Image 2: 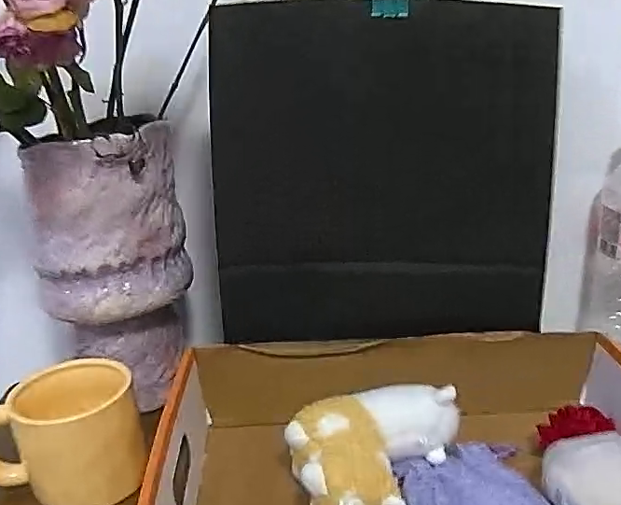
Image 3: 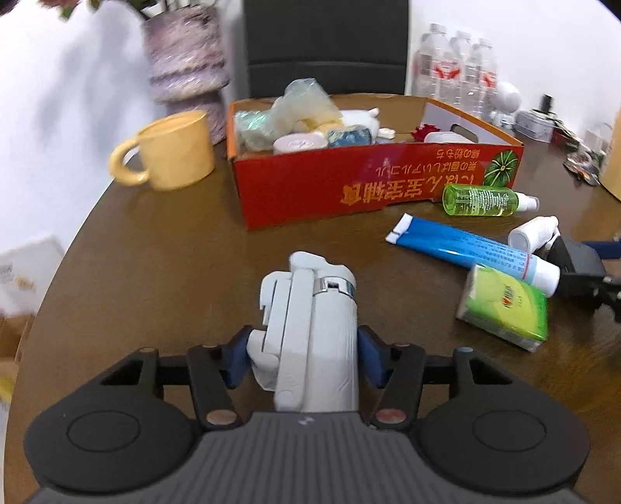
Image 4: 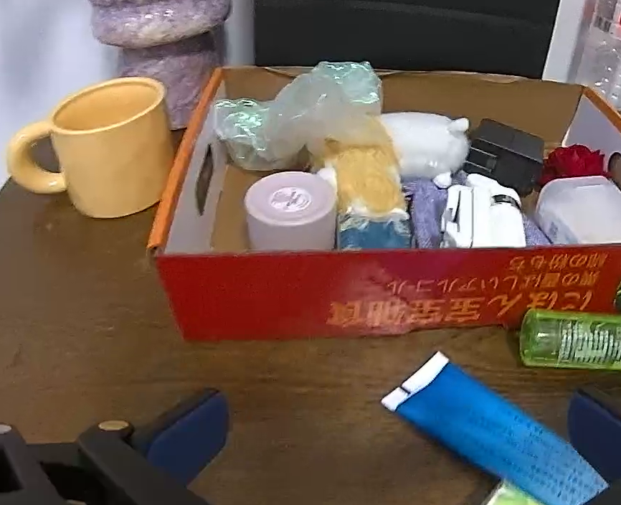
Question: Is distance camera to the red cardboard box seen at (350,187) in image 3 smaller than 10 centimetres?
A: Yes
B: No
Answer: B

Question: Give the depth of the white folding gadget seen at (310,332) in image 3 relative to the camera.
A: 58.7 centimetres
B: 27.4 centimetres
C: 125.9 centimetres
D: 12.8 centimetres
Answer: D

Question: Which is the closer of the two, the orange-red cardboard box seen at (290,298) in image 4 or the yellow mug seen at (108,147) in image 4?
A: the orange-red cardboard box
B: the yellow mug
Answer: A

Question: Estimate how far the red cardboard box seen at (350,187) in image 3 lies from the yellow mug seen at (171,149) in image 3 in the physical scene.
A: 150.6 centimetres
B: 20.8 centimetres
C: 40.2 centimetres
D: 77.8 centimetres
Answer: B

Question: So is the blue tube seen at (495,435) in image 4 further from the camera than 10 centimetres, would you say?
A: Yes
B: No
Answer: A

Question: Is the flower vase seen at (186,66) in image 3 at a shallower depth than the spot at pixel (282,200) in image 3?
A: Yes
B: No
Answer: B

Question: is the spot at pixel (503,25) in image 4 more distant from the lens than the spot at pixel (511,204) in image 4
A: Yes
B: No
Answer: A

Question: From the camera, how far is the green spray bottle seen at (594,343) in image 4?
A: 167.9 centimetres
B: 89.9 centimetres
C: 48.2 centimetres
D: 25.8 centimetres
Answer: D

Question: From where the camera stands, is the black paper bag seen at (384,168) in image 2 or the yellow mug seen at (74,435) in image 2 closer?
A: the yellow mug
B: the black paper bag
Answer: A

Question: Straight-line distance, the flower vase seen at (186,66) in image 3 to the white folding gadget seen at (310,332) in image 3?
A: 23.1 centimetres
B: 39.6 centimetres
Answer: B

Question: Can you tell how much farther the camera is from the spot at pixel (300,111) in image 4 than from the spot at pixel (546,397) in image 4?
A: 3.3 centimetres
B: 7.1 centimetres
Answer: B

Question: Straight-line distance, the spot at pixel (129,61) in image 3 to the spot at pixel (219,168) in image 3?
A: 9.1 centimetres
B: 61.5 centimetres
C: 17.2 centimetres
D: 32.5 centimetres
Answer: D

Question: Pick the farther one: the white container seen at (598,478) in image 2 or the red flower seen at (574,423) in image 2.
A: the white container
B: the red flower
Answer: B

